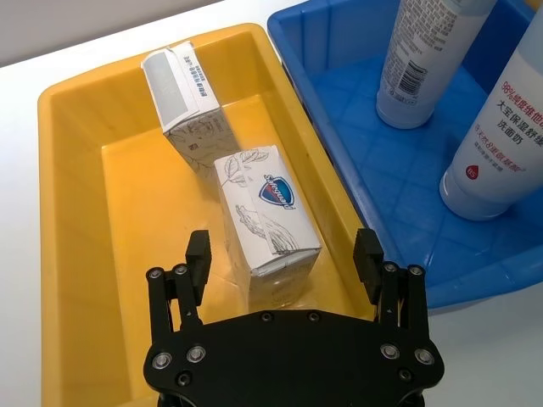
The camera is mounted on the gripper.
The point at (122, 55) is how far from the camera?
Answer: 36.7 cm
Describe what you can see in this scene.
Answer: Two plastic bins sit side by side on a white surface, one yellow and one blue. The yellow bin holds two small printed boxes, and the blue one holds two white bottles or tubes with printed labels. A black two-fingered gripper reaches in from the bottom of the view.
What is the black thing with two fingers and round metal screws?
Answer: It is a robot gripper.
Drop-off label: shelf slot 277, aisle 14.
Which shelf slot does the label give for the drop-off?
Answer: The label gives shelf slot 277.
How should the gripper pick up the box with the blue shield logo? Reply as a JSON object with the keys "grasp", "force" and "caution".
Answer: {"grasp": "close the fingers on two opposite sides of the box", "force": "gentle", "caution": "avoid crushing the carton or bumping the other box and the bin wall"}
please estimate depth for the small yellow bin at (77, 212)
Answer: 23.2 cm
